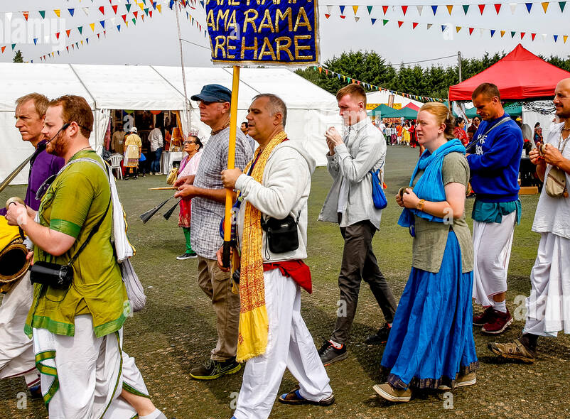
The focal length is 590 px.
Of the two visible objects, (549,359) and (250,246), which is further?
(549,359)

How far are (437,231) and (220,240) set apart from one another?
1.54 m

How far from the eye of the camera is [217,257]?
3780mm

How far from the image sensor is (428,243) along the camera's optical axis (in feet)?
12.0

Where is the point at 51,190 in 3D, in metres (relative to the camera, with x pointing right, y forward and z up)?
(-1.12, 2.95, 0.10)

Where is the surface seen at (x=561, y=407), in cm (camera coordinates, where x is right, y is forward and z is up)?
(170, 358, -122)

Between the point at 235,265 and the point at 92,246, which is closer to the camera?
the point at 92,246

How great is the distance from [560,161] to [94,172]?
3047 mm

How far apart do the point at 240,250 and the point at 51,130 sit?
1.21m

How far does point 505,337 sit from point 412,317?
164cm

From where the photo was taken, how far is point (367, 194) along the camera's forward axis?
449 cm

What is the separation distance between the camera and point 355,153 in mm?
4587

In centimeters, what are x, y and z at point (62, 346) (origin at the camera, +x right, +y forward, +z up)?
(-106, 301, -65)

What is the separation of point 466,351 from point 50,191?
2.63 m

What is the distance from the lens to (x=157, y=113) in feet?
90.8

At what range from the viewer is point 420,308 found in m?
3.67

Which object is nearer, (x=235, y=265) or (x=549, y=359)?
(x=235, y=265)

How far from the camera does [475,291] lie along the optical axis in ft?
16.7

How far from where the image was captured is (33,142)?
4.06 m

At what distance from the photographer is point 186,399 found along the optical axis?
404cm

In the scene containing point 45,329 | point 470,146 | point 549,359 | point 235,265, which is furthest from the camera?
point 470,146

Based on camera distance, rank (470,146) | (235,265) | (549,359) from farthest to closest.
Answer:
(470,146), (549,359), (235,265)

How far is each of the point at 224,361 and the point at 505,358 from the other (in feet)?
6.80
